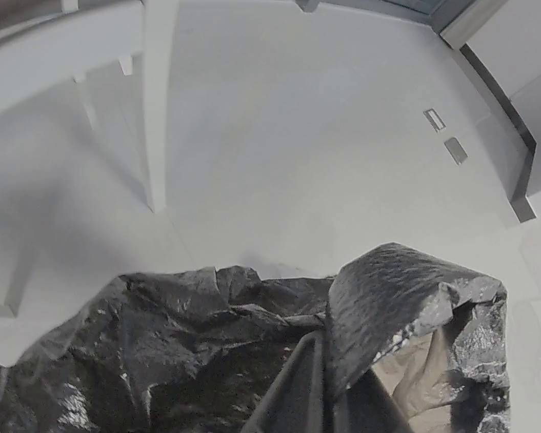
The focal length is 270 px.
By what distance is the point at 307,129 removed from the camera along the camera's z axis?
688 millimetres

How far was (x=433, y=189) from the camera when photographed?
2.647 feet

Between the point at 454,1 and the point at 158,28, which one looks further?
the point at 454,1

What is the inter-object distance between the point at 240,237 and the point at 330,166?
1.014 feet

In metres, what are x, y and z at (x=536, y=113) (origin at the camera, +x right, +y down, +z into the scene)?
(2.157, -0.839, 1.406)

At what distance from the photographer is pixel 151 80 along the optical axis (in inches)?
8.13

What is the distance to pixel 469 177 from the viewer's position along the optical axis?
944 millimetres

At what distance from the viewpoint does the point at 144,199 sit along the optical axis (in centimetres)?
49.0

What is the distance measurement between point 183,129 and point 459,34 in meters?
2.208

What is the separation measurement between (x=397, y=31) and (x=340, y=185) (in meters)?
1.287

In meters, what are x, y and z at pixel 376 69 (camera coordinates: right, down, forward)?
(0.427, -0.618, 0.951)

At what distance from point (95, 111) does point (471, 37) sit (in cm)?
260.6

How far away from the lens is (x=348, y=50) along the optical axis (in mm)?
923

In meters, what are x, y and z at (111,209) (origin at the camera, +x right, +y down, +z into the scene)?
(-0.293, -0.009, 0.461)

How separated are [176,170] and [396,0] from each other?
1783 millimetres

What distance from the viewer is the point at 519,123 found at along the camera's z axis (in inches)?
61.08

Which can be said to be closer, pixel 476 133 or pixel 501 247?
pixel 501 247

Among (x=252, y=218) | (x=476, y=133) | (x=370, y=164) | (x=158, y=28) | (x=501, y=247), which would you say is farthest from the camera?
(x=476, y=133)

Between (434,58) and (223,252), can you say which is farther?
(434,58)

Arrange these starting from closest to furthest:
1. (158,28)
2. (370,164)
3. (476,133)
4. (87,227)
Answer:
1. (158,28)
2. (87,227)
3. (370,164)
4. (476,133)

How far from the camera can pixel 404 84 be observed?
39.24 inches

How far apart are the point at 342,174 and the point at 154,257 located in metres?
0.486

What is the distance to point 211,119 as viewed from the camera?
1.954 feet
